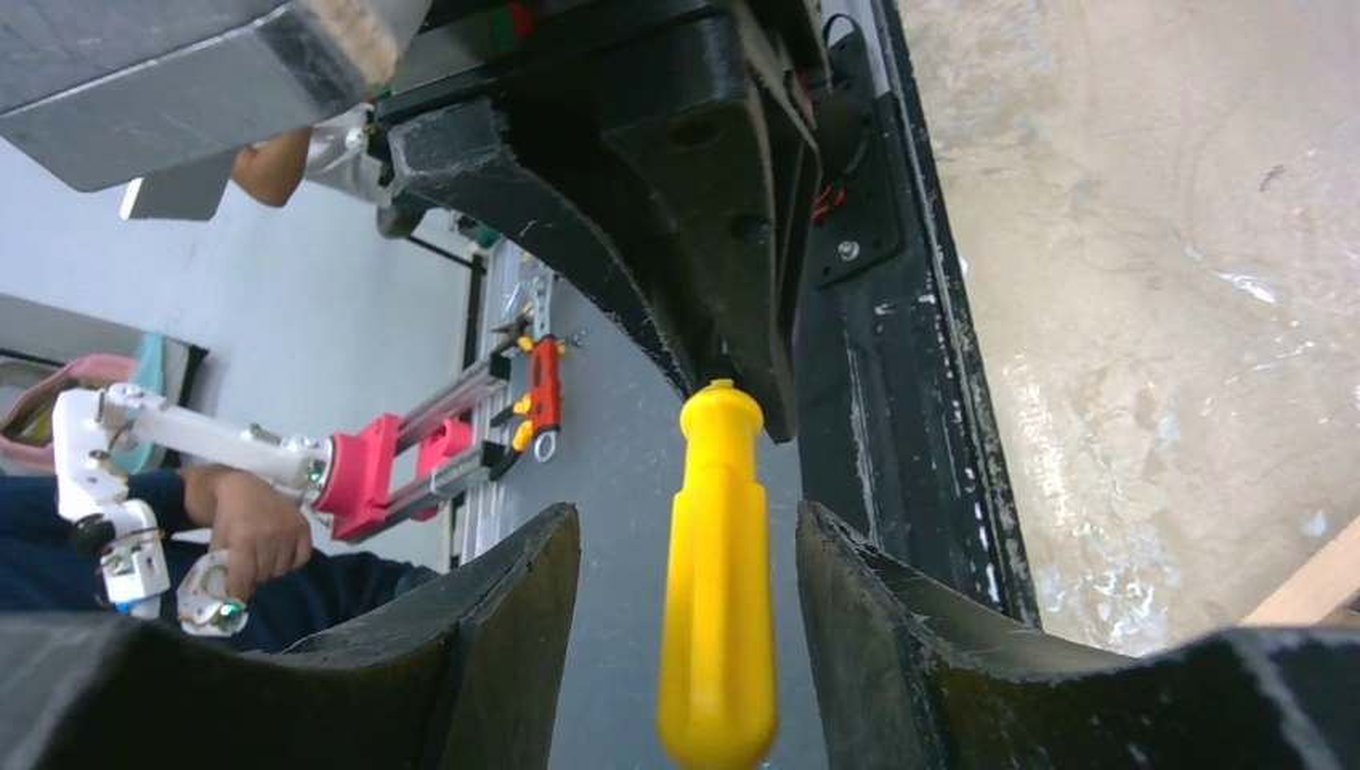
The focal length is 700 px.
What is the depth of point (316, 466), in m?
0.91
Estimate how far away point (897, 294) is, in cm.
43.3
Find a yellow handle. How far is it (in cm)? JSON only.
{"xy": [716, 697], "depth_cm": 9.8}
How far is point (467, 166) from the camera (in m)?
0.11
